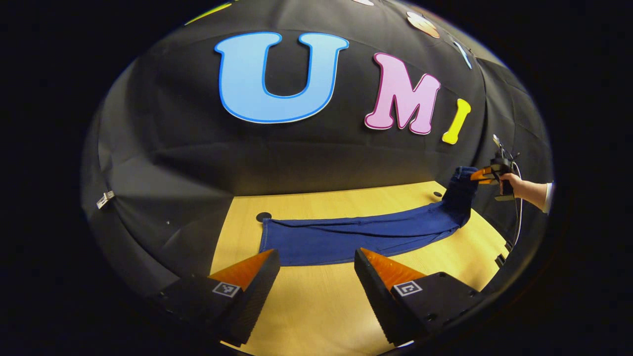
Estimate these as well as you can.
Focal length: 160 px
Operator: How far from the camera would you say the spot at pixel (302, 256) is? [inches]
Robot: 14.0 inches
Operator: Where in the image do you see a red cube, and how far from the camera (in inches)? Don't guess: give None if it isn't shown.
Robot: None
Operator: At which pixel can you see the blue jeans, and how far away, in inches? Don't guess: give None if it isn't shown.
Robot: (346, 235), 17.0 inches
